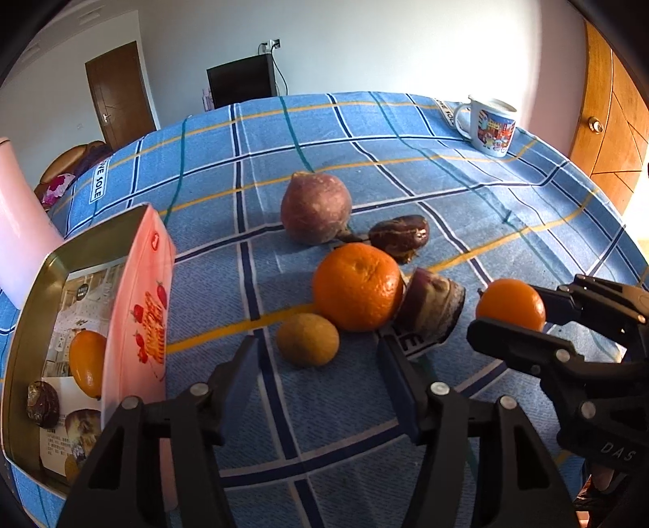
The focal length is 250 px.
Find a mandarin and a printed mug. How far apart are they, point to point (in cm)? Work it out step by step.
Mandarin: at (357, 283), depth: about 11.0 cm
Printed mug: at (492, 125), depth: about 26.9 cm
Gap in the image plane: about 36.3 cm
Depth gap = 26.9 - 11.0 = 15.9 cm
Straight-line distance = sqrt(gap in the image plane^2 + depth gap^2) = sqrt(36.3^2 + 15.9^2) = 39.6 cm
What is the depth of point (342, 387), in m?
0.109
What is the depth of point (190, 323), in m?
0.136
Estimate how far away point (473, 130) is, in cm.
31.3
